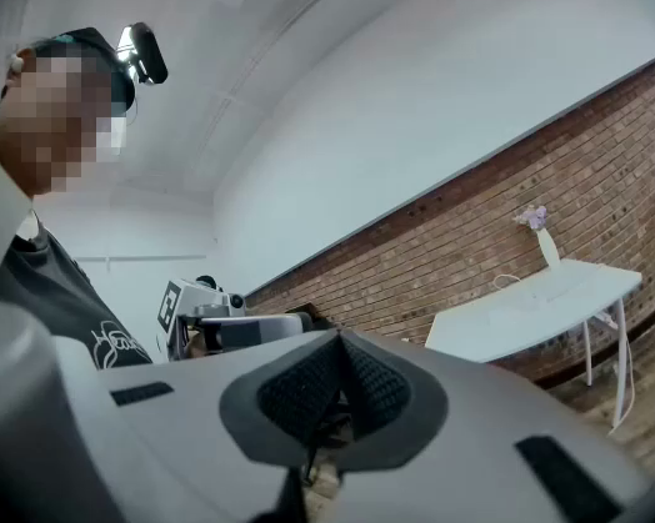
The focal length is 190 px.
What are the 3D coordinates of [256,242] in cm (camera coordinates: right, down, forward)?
(-73.1, -18.4, 189.6)

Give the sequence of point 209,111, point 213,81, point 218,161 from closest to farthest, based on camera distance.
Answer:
point 213,81, point 209,111, point 218,161

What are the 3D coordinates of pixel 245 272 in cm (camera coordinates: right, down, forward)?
(-92.1, 13.9, 206.7)

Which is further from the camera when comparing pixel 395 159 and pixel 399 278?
pixel 399 278

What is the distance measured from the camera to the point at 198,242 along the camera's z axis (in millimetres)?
2374

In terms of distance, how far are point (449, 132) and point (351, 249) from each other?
1.003 meters

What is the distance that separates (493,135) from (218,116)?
2440 mm

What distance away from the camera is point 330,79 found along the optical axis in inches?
47.64

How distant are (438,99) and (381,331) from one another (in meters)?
1.577

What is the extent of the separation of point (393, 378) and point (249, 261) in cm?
212.2

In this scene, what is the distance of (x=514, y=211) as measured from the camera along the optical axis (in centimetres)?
74.3

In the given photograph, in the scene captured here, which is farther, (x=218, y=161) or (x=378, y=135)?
(x=218, y=161)

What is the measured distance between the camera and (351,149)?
1.162m

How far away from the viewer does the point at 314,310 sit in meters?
1.682

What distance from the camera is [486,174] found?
0.807 meters

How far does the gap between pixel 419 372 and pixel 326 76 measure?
2.054 m

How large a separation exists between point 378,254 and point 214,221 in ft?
8.182

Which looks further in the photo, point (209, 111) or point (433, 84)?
point (209, 111)

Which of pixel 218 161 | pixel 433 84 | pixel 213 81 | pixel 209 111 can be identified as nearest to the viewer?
pixel 433 84

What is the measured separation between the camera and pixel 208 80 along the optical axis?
1.142 meters

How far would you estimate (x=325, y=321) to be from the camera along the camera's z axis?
1609 millimetres

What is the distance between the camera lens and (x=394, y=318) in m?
1.238

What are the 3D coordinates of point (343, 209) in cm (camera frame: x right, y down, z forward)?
(10.6, -35.7, 125.1)
